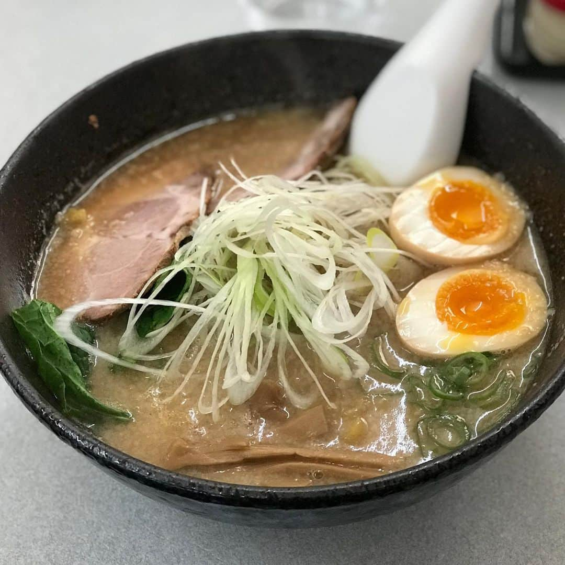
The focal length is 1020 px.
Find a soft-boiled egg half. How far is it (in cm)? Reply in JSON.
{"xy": [472, 311], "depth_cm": 37.0}
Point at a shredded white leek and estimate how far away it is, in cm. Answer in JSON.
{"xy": [270, 288], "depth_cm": 36.4}
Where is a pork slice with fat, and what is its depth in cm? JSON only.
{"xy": [139, 243], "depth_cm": 39.1}
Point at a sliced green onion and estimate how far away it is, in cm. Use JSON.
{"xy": [467, 368], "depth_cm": 35.6}
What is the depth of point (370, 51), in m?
0.447
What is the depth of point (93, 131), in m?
0.432
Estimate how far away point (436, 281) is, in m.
0.377
